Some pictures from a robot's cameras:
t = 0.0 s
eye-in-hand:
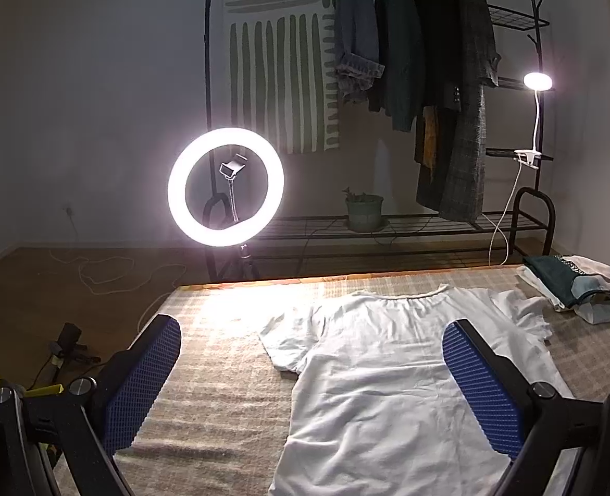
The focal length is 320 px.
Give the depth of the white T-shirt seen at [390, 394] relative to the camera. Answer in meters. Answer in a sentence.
The white T-shirt seen at [390, 394] has a depth from the camera of 0.378 meters.
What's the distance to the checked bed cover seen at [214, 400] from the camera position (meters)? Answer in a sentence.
The camera is separated from the checked bed cover seen at [214, 400] by 0.400 meters.
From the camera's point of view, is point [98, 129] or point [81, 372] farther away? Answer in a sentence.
Given point [81, 372] and point [98, 129], the farther one from the lens is point [98, 129].
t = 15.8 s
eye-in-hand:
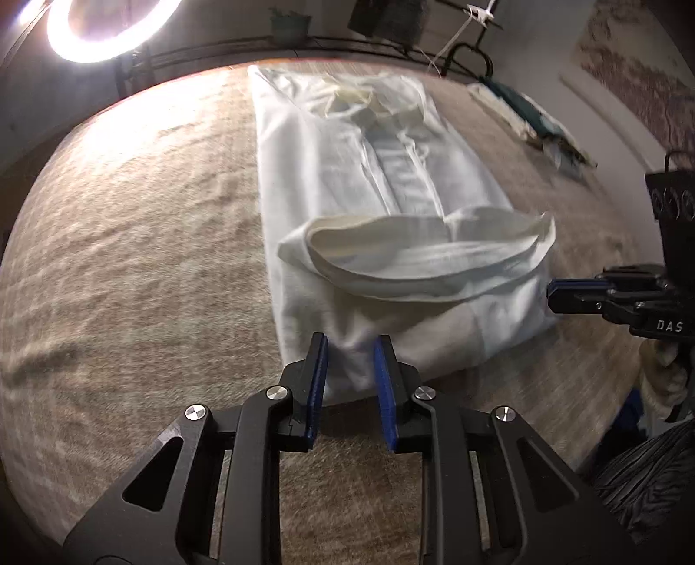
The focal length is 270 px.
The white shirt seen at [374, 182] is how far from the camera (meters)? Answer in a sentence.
In this image, the depth of the white shirt seen at [374, 182] is roughly 0.191 meters.
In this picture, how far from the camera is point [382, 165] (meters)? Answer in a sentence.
The distance between the lens and point [382, 165] is 0.206 meters.
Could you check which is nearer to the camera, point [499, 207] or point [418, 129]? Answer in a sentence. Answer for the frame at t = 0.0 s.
Of point [499, 207] and point [418, 129], the lower depth value goes to point [418, 129].
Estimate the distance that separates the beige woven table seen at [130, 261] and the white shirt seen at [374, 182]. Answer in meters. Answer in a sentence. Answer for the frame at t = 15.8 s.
As the crow flies, the beige woven table seen at [130, 261] to the white shirt seen at [374, 182] is 0.186 meters.
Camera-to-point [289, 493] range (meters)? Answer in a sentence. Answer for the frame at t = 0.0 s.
In camera coordinates, point [289, 493] has a depth of 0.261 meters.
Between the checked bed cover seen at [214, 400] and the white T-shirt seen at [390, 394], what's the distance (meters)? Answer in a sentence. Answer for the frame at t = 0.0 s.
The vector from the checked bed cover seen at [214, 400] to the white T-shirt seen at [390, 394] has a length of 0.238 meters.
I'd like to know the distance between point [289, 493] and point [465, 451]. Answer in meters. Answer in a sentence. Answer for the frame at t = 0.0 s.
From point [289, 493] to point [465, 451] it is 0.197 meters.
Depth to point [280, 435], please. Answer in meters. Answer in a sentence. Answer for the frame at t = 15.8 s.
The distance between the lens and point [280, 435] is 0.063 meters.
